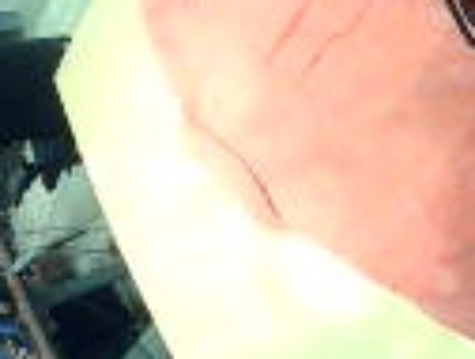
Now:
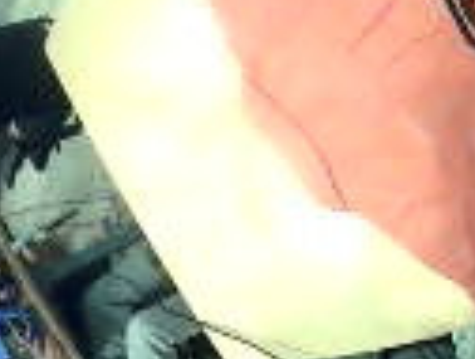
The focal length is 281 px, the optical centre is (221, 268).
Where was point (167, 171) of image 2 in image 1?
[161, 232]
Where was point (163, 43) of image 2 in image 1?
[165, 95]
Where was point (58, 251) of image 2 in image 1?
[62, 269]
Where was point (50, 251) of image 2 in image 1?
[55, 268]
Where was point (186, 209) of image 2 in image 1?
[178, 274]
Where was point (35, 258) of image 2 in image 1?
[37, 277]
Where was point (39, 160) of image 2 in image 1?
[50, 180]
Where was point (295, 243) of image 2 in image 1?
[287, 330]
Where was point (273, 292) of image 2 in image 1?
out of view
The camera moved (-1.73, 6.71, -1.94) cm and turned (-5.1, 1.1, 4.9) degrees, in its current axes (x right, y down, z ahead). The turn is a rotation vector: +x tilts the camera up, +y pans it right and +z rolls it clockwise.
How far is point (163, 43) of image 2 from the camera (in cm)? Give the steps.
Same point in image 1: (165, 95)
Lens distortion: too large to triangulate
Estimated depth: about 30.8 cm
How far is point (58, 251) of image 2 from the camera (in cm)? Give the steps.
Same point in image 1: (62, 269)
Lens distortion: too large to triangulate
Estimated depth: about 246.0 cm
